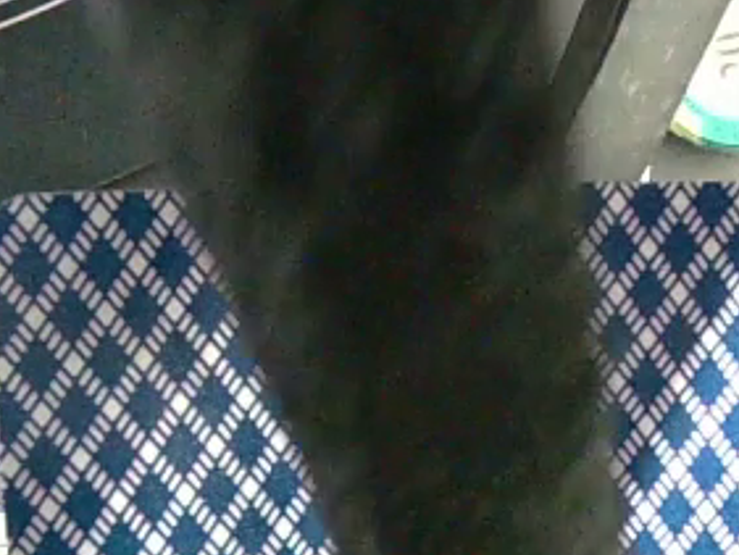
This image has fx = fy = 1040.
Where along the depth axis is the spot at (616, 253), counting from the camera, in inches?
2.7 inches.

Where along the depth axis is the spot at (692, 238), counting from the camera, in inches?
2.7 inches.

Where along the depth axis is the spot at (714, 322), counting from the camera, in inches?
2.7 inches.

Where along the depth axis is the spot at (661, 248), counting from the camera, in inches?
2.7 inches.

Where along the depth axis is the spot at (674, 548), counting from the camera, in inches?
2.7 inches.

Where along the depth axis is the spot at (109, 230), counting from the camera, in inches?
2.6 inches.

